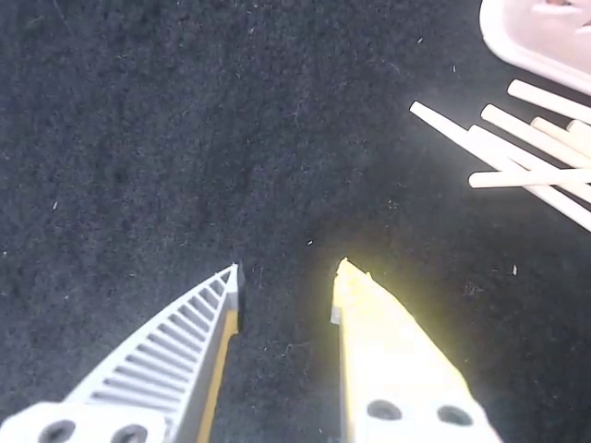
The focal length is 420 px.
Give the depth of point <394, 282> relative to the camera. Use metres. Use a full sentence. From the viewpoint of this photo, point <394, 282> is 0.164 metres away.
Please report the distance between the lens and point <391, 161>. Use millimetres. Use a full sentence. Point <391, 161> sits 166 millimetres from the camera.
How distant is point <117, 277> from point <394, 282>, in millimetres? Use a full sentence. The 3D distance between point <394, 282> and point <117, 277> comes to 108 millimetres.
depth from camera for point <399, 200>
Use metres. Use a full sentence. Relative to the camera, point <399, 200> sits at a depth of 0.166 metres.
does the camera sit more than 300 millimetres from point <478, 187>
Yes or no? no
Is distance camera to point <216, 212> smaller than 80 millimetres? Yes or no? no
